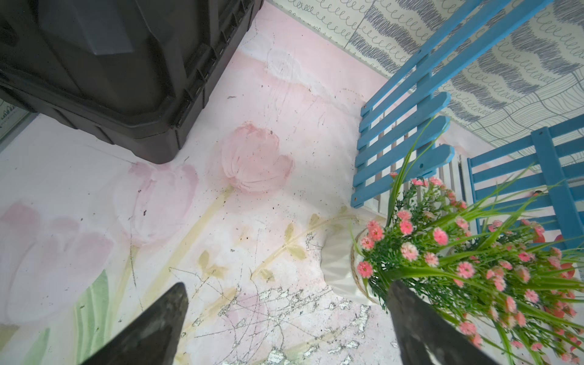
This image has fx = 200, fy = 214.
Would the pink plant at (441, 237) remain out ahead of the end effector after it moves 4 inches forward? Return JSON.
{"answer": false}
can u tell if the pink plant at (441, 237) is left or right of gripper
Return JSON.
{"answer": "right"}
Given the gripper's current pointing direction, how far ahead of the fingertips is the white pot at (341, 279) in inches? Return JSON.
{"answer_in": 4.2}
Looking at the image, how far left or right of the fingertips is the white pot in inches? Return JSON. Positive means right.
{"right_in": 2.5}
